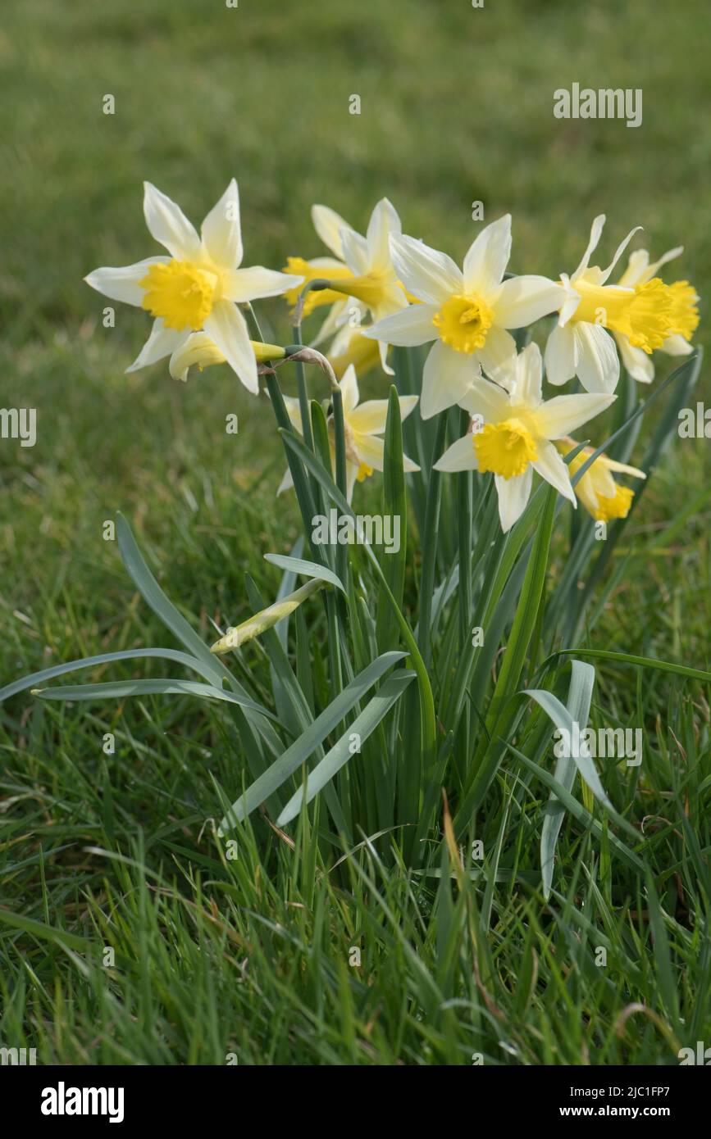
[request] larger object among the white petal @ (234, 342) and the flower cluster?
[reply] flower cluster
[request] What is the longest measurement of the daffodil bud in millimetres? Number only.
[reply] 45
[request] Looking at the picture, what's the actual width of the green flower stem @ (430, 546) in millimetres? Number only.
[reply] 5
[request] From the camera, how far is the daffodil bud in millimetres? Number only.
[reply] 534
